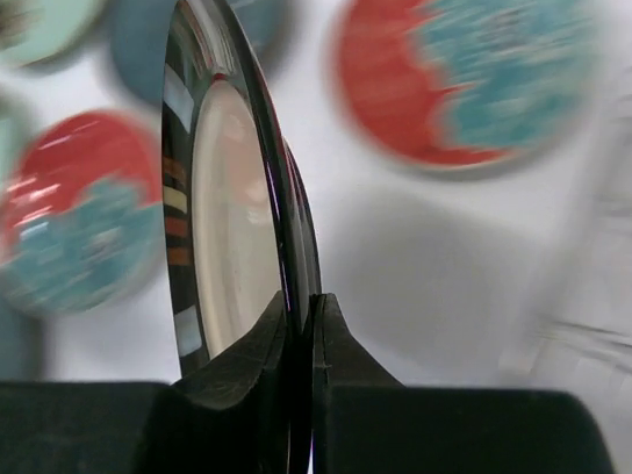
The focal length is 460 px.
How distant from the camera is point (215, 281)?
0.240 metres

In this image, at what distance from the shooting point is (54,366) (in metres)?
0.457

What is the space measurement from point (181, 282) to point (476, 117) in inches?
10.41

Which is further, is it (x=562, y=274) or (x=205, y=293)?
(x=562, y=274)

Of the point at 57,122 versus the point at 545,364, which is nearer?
the point at 545,364

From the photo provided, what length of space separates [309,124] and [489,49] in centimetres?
16.8

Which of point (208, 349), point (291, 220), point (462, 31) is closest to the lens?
point (291, 220)

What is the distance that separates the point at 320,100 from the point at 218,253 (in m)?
0.246

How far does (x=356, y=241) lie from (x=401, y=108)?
12.1 cm

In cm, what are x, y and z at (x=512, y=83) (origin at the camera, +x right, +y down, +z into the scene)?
(16.0, -12.5, 36.6)

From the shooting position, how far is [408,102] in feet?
1.288

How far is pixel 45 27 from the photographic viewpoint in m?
0.548

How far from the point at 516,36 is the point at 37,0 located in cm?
55.7

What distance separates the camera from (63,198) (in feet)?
1.594

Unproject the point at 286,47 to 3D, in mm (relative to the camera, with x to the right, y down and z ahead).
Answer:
(-29, -189, 455)

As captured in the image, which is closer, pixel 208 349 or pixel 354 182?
pixel 208 349

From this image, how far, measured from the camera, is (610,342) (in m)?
0.321

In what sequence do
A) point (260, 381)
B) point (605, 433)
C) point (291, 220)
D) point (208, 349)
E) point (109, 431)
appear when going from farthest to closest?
point (605, 433), point (208, 349), point (291, 220), point (260, 381), point (109, 431)

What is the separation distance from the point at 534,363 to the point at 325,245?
0.189 m

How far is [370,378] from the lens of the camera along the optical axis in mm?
78

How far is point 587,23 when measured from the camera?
0.372m

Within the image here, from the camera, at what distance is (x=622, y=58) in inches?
14.19

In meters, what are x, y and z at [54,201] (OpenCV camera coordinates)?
(-0.279, -0.038, 0.488)
